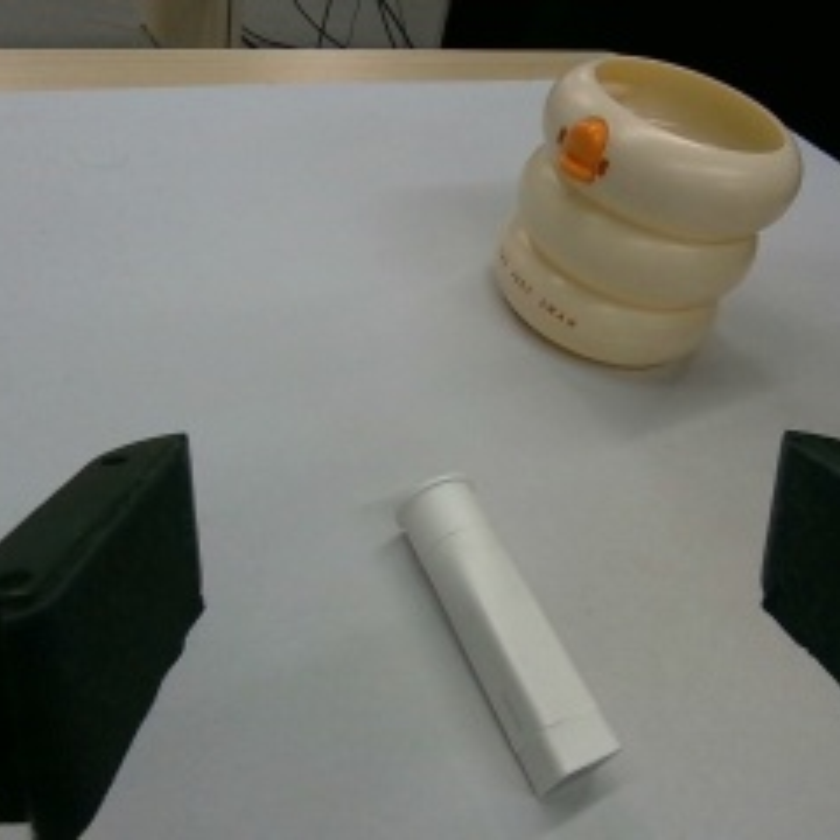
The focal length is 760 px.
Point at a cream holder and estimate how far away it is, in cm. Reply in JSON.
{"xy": [677, 152], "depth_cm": 25.9}
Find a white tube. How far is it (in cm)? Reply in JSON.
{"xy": [544, 708], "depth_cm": 18.9}
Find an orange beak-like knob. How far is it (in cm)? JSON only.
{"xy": [586, 134], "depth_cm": 26.8}
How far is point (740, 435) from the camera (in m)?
0.317
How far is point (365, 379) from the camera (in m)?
0.289
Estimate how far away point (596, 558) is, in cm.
25.3
